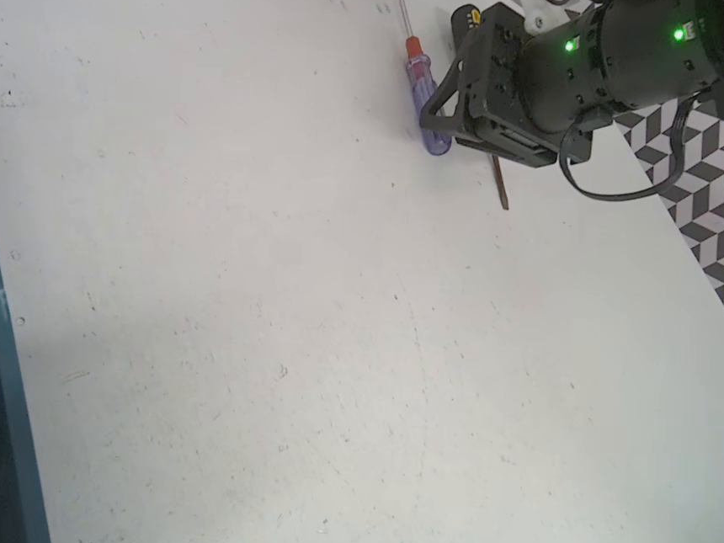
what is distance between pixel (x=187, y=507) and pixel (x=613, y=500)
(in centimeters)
29.1 centimeters

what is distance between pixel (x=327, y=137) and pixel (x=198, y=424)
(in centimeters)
21.1 centimeters

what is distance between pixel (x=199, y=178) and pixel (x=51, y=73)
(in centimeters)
9.5 centimeters

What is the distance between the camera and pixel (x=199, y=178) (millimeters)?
322 millimeters

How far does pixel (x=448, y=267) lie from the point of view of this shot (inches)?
16.0 inches

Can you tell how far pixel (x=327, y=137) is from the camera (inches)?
15.6 inches

